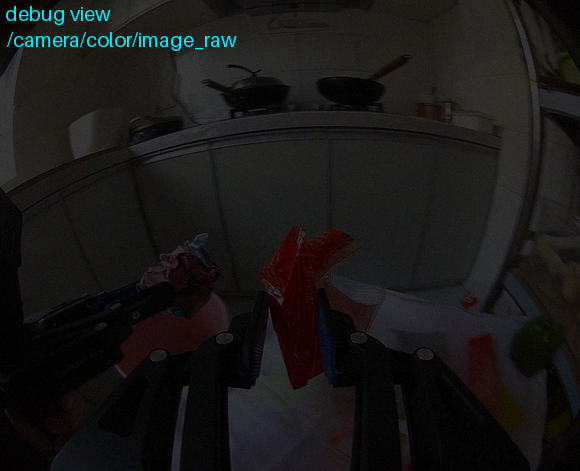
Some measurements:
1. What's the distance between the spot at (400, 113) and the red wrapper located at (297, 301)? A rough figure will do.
1371 millimetres
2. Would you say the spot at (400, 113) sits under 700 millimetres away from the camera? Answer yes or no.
No
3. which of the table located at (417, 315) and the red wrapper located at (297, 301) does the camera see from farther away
The table
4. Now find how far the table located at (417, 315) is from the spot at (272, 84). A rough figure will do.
947 millimetres
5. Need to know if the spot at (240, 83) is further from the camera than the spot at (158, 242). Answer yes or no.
No
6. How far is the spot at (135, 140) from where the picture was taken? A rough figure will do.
739 millimetres
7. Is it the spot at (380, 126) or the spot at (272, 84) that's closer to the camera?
The spot at (380, 126)
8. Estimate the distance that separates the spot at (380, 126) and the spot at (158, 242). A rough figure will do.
1004 millimetres
